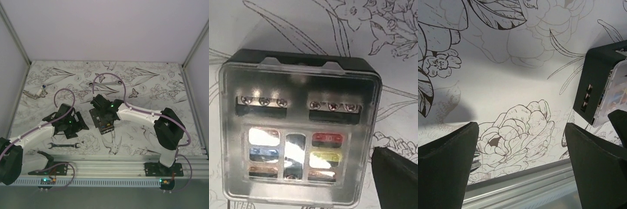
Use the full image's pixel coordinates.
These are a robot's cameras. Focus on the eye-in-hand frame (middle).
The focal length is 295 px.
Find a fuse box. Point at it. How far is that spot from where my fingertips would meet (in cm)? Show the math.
Where the fingertips would meet: at (281, 152), depth ≈ 14.9 cm
Fuse box: at (299, 132), depth ≈ 16.4 cm
Ahead = object depth − fingertip depth = 16.4 − 14.9 = 1.5 cm
Right of the fingertips ≈ 1.0 cm
Down from the fingertips ≈ -1.0 cm
Distance = √(ahead² + right² + down²) = √(1.5² + 1.0² + (-1.0)²) = 2.1 cm
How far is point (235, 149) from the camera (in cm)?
16.9
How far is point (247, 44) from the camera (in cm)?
18.2
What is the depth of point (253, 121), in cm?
16.2
